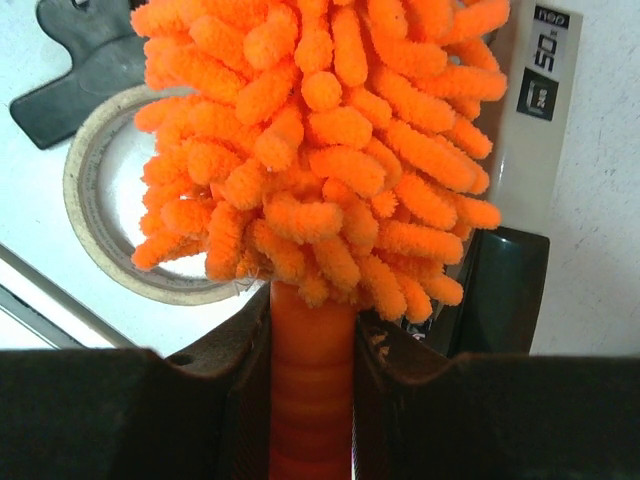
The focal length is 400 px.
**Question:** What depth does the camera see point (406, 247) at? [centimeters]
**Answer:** About 9.8 cm

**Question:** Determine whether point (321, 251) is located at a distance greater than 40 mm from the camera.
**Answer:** Yes

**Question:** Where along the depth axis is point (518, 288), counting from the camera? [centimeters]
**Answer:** About 12.7 cm

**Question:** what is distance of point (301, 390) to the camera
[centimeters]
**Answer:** About 10.7 cm

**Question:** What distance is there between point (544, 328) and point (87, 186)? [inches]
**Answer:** About 8.5 in

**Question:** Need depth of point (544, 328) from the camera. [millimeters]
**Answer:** About 188 mm

